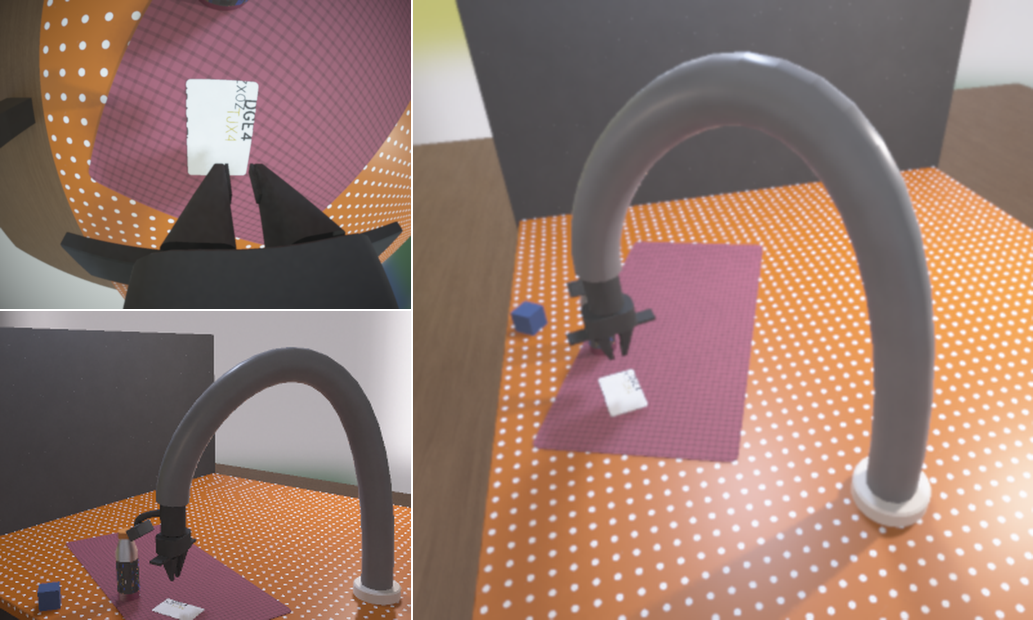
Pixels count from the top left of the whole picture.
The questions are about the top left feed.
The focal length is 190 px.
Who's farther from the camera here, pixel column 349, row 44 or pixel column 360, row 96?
pixel column 360, row 96
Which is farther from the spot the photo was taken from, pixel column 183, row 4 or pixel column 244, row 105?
pixel column 244, row 105
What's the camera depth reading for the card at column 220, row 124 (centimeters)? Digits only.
15
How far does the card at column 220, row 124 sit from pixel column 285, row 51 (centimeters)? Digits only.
8
